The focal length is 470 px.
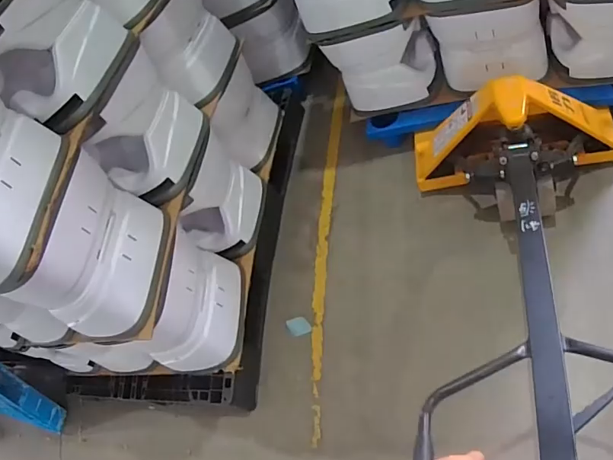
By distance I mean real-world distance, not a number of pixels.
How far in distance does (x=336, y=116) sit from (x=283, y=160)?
0.300 m

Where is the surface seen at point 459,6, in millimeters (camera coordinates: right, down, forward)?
(382, -664, 1209)

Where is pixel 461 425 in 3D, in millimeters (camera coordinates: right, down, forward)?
(409, 541, 1162)

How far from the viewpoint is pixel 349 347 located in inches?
56.68

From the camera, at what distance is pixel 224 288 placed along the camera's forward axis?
4.800ft

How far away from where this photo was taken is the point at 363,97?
1570 millimetres

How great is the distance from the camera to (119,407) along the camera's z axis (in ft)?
5.533

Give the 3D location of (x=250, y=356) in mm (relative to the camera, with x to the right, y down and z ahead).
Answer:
(-198, 402, 1519)

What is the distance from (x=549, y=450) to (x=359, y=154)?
55.51 inches

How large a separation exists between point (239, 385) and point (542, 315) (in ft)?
3.499

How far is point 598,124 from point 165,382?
5.689 ft

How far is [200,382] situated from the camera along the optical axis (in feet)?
5.299

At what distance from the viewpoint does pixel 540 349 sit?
1.977ft

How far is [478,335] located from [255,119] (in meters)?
1.105

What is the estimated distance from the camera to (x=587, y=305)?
44.81 inches

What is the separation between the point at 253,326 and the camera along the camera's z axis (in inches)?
61.32

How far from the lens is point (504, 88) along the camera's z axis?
108.6 centimetres

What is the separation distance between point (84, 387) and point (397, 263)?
1428mm
